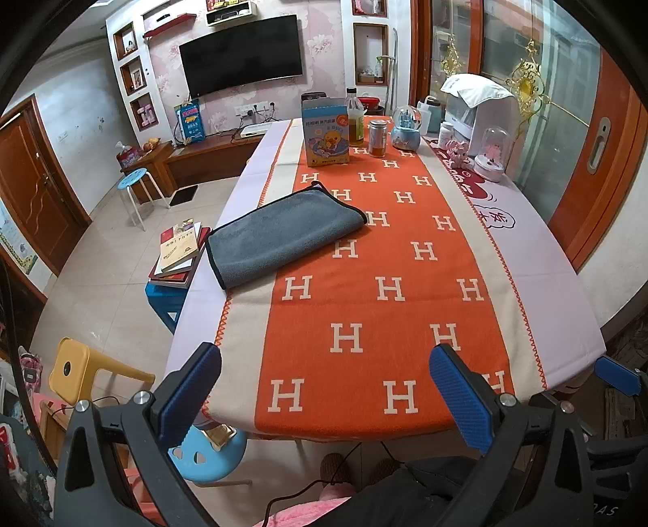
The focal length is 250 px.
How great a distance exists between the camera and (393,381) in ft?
1.00

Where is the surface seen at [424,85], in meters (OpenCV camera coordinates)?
(0.703, -1.303, 1.248)

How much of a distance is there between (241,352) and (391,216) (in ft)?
1.30

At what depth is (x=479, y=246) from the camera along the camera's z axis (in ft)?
1.45

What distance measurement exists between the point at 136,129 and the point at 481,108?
3.03 m

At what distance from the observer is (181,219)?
184.8 centimetres

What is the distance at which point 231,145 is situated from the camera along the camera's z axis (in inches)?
74.84

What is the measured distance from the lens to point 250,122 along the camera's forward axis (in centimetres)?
205.3

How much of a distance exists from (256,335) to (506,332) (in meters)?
0.41

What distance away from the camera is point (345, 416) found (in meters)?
0.28

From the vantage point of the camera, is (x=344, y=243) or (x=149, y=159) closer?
(x=344, y=243)

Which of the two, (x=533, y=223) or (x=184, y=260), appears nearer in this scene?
(x=533, y=223)

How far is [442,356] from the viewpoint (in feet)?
0.32

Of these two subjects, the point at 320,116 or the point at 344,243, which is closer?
the point at 344,243

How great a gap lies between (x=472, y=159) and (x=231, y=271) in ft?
2.64

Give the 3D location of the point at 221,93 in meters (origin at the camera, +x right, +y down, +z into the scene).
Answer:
(-0.972, -1.740, 1.792)

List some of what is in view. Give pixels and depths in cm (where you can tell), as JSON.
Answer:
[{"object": "yellow stool", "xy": [81, 372]}, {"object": "grey towel", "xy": [280, 235], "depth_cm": 47.4}, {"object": "white appliance", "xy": [481, 108], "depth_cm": 53.3}, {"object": "bottle", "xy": [355, 123], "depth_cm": 68.2}, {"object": "blue stool", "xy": [211, 453]}, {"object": "blue box", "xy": [325, 132], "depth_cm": 58.5}]

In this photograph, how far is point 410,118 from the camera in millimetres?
650
